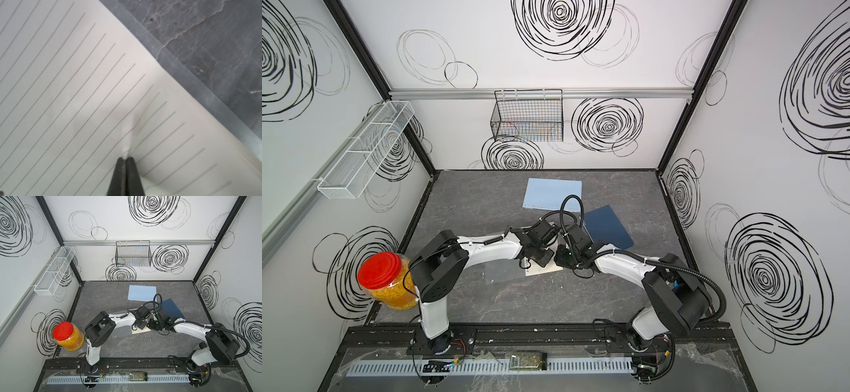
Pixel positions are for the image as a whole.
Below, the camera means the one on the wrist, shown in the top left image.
the top page @ (46, 75) vertical misalignment, end effector frame:
Up 4.8 centimeters.
remaining stroke from the fingertips to the top page @ (46, 75):
2.3 centimeters.
side offset from the gripper to the top page @ (46, 75):
Left 5.2 centimeters.
